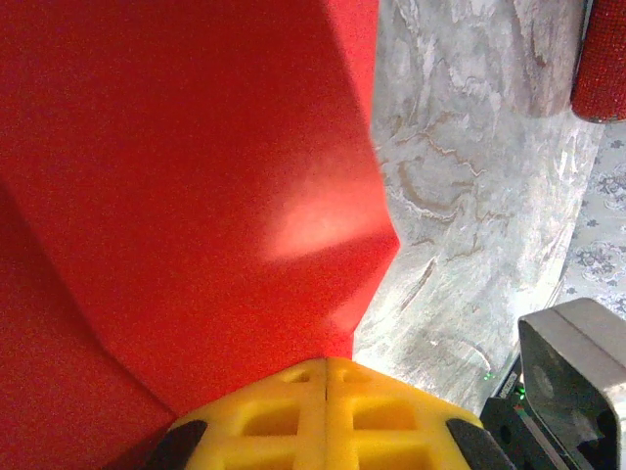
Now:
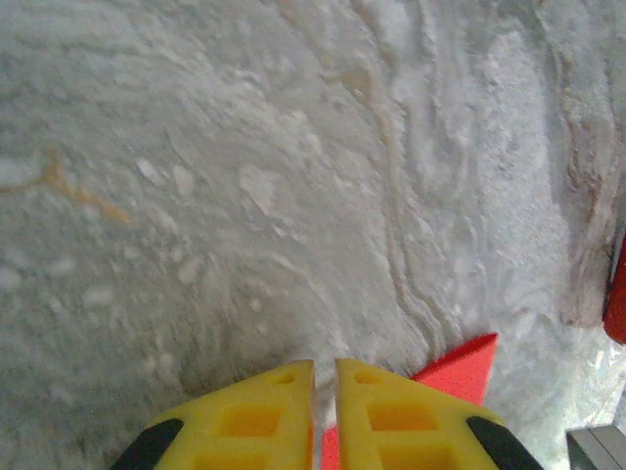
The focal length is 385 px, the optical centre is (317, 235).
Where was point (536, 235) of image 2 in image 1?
out of view
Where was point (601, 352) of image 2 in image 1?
[565, 155]
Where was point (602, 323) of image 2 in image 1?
[570, 104]
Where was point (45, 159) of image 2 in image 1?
out of view
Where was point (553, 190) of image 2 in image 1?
out of view
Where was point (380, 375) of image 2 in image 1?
on the gripper
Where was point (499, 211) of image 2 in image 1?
out of view
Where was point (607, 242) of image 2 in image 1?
out of view
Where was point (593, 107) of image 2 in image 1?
out of view
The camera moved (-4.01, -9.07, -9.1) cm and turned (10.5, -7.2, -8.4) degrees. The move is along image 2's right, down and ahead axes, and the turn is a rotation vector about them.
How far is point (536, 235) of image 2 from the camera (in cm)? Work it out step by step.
Match in image 1: out of view, so can't triangulate
Estimated depth ≈ 18.2 cm
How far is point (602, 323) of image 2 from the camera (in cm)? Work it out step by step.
Match in image 1: (570, 104)
Lens distortion: small
With the camera's turn undone = (570, 104) rotated by (-10.5, 7.2, 8.4) degrees = (647, 213)
Disparity in y = 213 - 323 = -110 px
Pixels from centre = 213 - 235 = -22 px
Depth = (focal length · move down - pixels from centre · move ahead) / disparity = (385 · (-9.07) - (-22) · (-9.1)) / (-110) = (-3491.95 - 200.2) / (-110) = -3692.15 / (-110) = 33.6 cm
